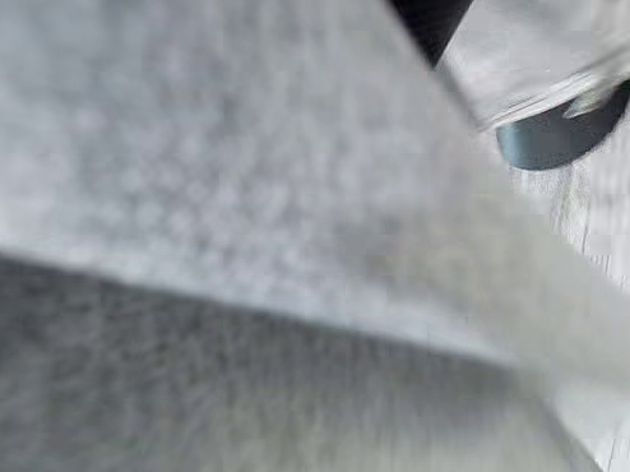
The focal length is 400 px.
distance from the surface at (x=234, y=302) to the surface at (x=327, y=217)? 0.021m
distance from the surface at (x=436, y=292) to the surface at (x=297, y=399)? 0.040m
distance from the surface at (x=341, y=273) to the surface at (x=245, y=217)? 0.019m
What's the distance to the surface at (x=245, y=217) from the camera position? 0.060m
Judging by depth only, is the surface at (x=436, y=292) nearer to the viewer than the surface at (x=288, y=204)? no
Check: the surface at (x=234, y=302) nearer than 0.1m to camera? yes
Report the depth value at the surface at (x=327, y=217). 0.068m
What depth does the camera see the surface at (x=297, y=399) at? 0.062m
